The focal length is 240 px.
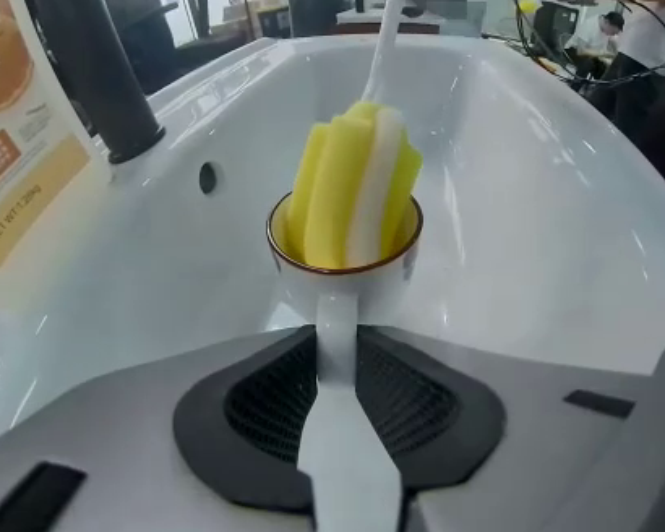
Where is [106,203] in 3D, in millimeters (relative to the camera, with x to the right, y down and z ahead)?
(-120, -26, 100)

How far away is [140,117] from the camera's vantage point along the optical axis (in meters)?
0.113

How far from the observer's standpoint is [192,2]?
2.112 metres

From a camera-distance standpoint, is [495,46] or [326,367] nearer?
[326,367]

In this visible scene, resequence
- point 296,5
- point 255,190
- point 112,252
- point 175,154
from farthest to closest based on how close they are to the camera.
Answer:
point 296,5
point 255,190
point 175,154
point 112,252

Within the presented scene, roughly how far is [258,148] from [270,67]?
111 mm

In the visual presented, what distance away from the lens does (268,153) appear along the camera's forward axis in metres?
0.205

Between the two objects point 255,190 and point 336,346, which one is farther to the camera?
point 255,190

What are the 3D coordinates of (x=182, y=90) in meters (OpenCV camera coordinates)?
(-0.155, -0.168, 0.181)

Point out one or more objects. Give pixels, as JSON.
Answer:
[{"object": "cup", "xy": [377, 292]}]

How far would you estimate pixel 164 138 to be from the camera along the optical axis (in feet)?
0.438

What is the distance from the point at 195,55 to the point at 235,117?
116.4 centimetres

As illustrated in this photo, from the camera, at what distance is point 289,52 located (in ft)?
0.785

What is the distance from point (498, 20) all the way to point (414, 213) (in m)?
4.086

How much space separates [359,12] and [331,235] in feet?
4.229

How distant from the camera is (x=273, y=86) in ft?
0.652

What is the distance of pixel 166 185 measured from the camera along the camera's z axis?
0.120 meters

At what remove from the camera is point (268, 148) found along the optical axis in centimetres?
20.5
